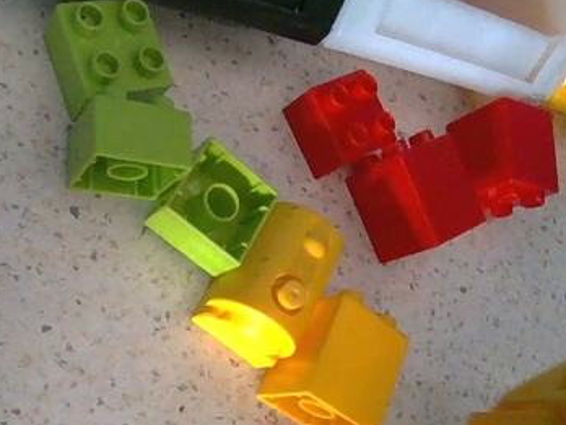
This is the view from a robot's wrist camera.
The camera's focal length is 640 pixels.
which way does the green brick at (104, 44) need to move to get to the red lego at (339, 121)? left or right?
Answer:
Right
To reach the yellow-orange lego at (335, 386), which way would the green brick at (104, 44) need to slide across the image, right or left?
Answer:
Right
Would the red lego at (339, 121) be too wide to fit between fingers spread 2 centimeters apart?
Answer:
Yep
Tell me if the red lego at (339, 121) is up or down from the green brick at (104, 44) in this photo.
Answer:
Down
